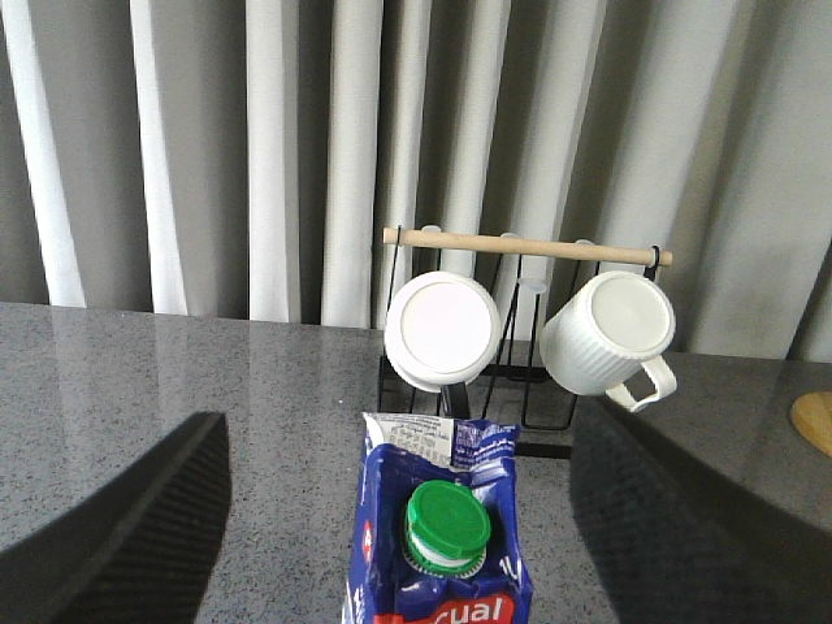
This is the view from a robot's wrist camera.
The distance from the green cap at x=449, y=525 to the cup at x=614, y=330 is 302 mm.
